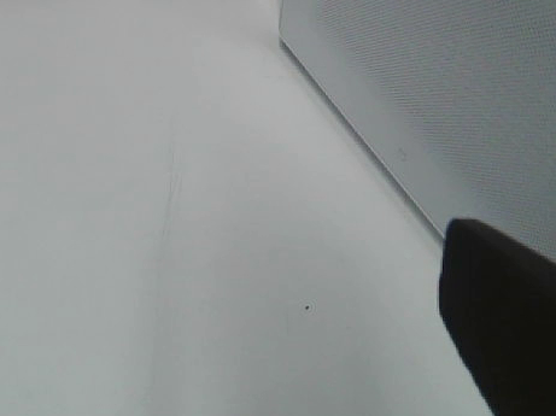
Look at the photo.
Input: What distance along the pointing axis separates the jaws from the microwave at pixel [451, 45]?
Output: 9.1 inches
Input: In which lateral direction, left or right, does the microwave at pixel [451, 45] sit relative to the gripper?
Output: right
